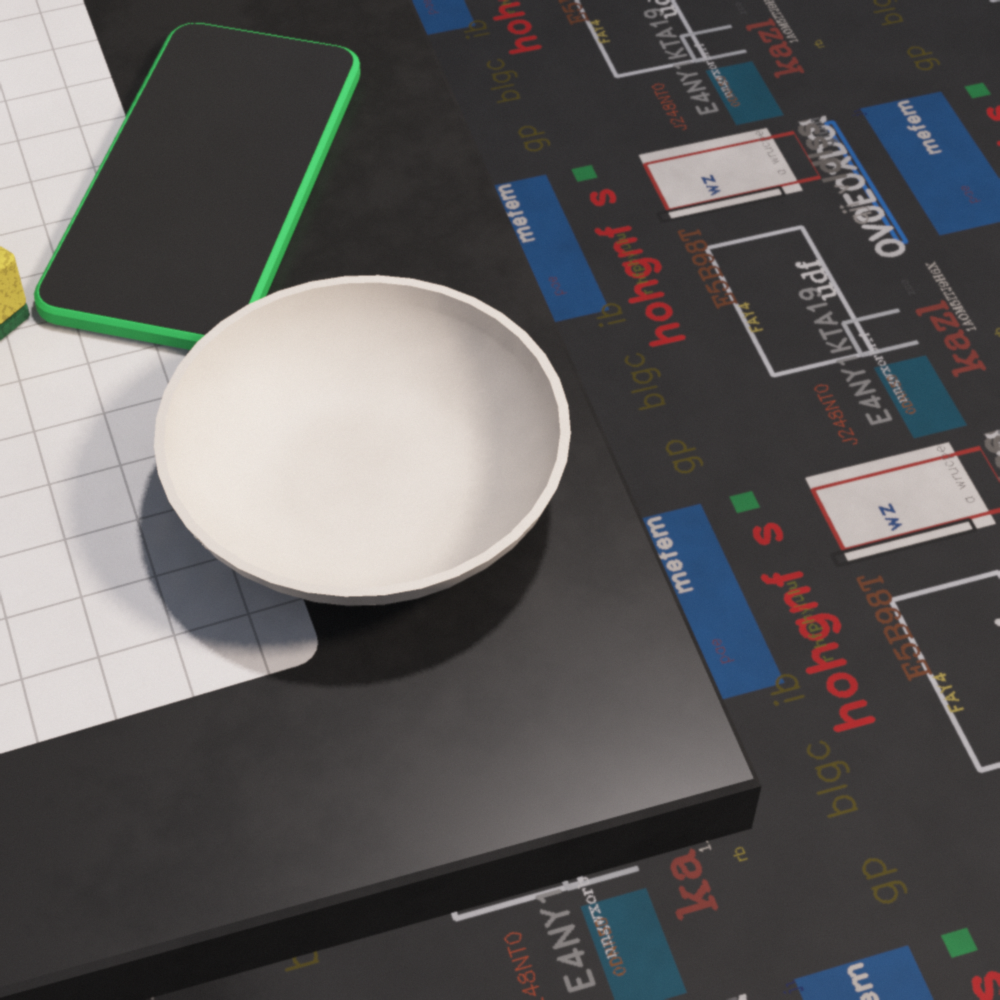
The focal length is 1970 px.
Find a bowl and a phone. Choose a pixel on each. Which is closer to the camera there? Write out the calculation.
Bowl: pixel (362, 439), depth ≈ 63.5 cm
Phone: pixel (199, 186), depth ≈ 69.9 cm
Compare the depths: 63.5 < 69.9
Closer: bowl
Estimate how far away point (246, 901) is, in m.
0.541
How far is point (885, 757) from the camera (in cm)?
142.2
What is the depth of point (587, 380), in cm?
163.8
